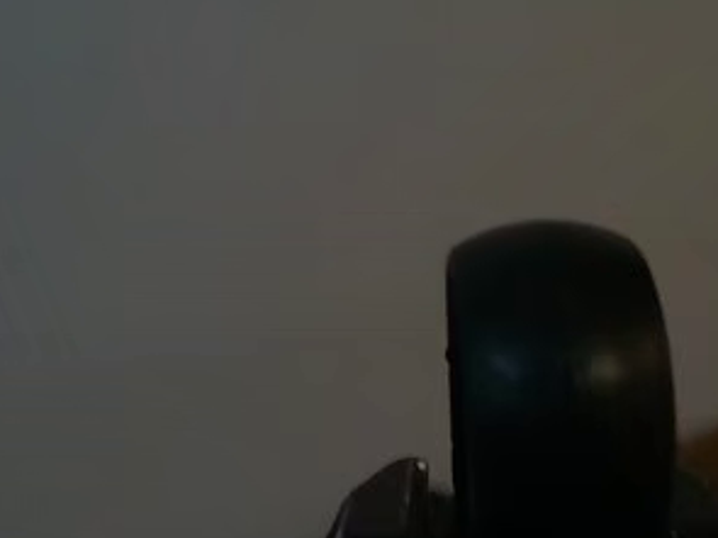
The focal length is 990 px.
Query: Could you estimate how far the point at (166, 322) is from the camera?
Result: 48.1 centimetres from the camera.
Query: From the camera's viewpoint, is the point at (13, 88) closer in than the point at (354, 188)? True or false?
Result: True
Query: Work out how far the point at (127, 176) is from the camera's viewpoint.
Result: Its depth is about 42.8 centimetres.
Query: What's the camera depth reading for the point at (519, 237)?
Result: 8.2 centimetres from the camera.
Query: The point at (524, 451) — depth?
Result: Close to 7.1 centimetres.
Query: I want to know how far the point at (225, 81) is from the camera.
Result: Around 41.8 centimetres.
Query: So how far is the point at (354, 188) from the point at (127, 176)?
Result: It comes to 10.6 centimetres.
